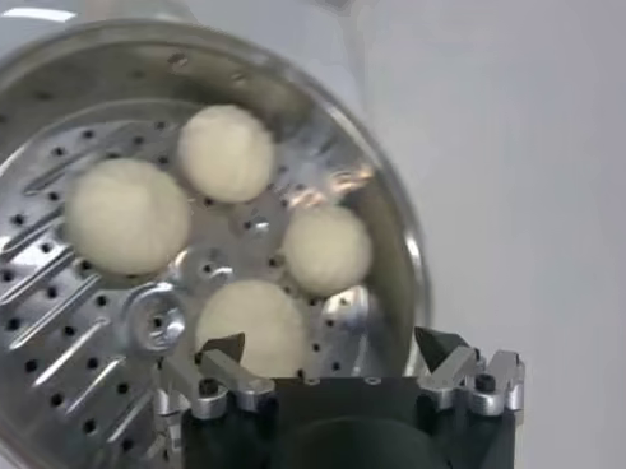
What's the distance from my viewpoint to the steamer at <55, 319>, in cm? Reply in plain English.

Close to 24.0 cm.

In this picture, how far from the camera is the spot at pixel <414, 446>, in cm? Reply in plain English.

Depth: 12.6 cm.

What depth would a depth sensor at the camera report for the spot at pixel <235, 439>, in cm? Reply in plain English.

The depth is 13.5 cm.

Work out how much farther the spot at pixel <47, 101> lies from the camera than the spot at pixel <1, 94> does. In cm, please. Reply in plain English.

Looks like 4.7 cm.

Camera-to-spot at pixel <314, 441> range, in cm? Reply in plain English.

About 12.8 cm from the camera.

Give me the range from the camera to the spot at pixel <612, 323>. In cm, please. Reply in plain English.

39.7 cm.

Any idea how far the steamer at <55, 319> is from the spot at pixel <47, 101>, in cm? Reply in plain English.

About 13.5 cm.

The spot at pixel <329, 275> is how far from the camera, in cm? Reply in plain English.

The camera is 32.7 cm from the spot at pixel <329, 275>.

